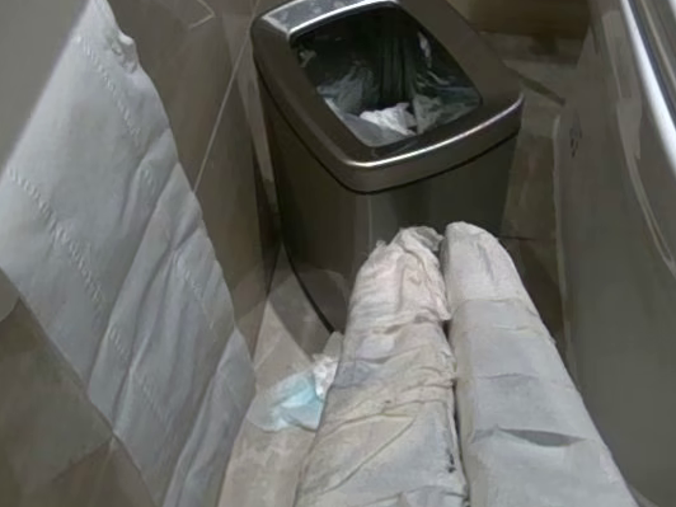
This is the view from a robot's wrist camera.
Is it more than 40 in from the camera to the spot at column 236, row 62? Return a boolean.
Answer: False
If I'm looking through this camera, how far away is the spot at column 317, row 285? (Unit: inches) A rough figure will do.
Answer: ~33 in
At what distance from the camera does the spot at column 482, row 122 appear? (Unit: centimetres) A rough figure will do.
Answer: ~67 cm
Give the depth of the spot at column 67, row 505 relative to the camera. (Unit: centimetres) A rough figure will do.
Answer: ~47 cm
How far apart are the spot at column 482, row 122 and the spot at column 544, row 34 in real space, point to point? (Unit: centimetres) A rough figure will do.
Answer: ~53 cm
